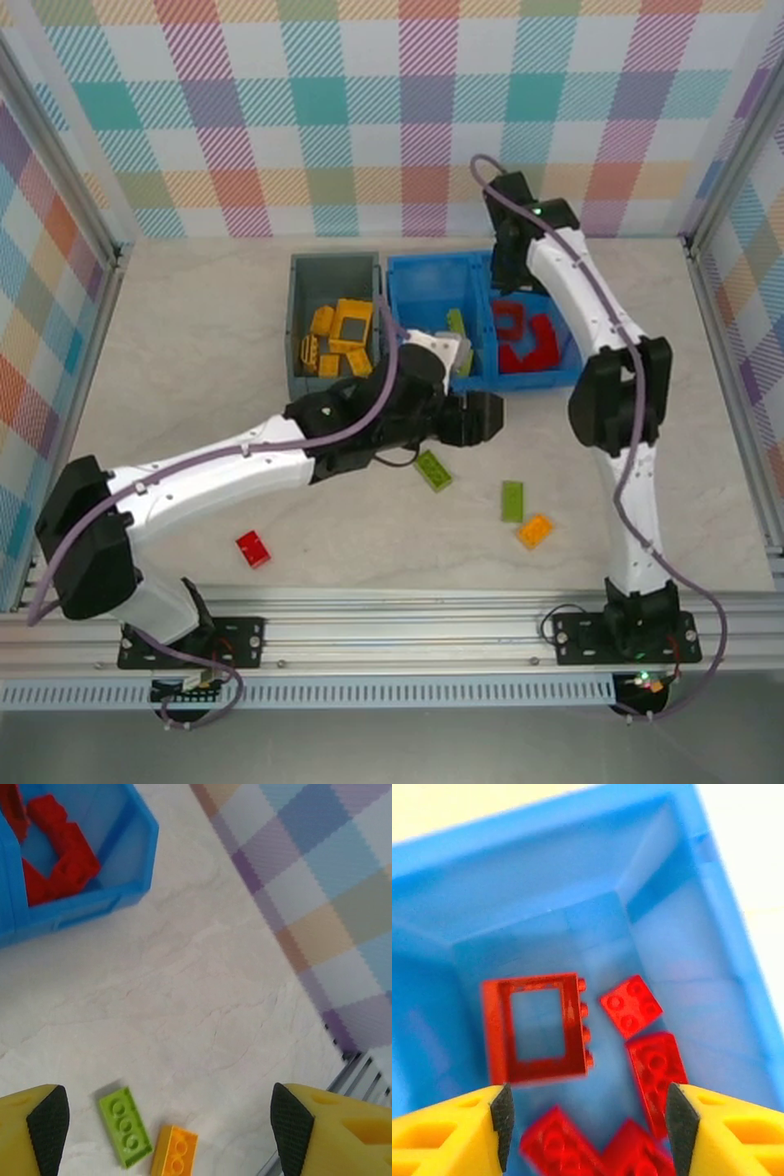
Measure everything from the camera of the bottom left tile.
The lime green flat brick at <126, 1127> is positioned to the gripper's left.
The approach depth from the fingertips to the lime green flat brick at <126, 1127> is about 0.138 metres.
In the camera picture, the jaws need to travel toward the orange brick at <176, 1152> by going down.
